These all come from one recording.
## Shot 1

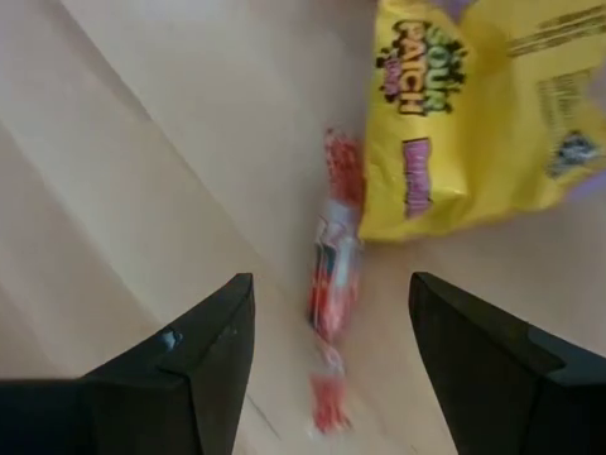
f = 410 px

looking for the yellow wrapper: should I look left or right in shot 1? right
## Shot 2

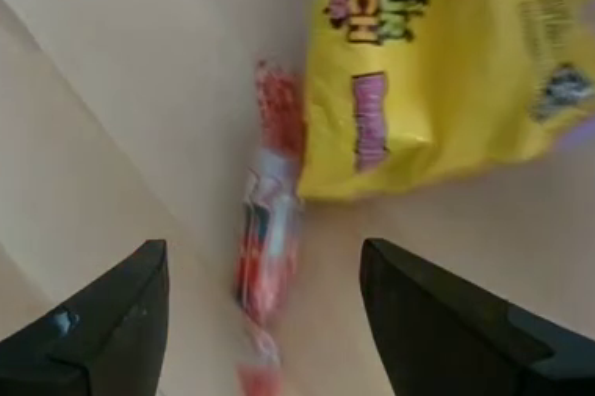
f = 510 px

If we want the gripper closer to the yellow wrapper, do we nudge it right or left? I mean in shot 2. right
